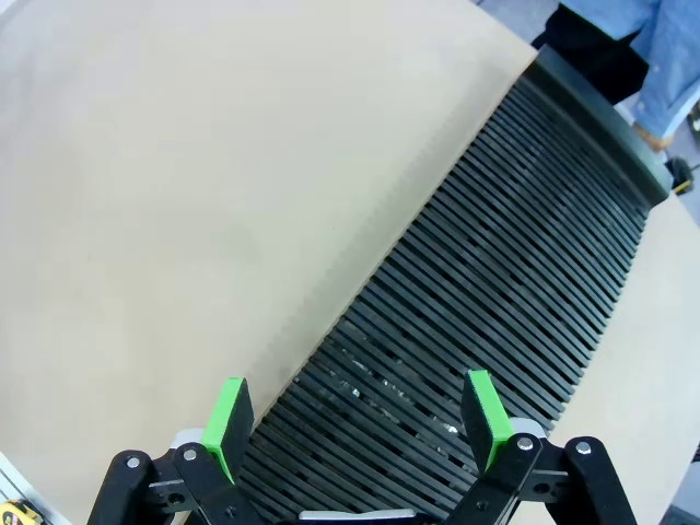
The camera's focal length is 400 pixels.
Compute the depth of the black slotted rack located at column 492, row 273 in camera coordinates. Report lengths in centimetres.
Approximately 25.9 cm.
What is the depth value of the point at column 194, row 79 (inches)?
Approximately 10.7 in.
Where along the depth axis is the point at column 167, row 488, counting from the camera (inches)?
Approximately 3.4 in.
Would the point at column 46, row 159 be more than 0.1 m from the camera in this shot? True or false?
True.
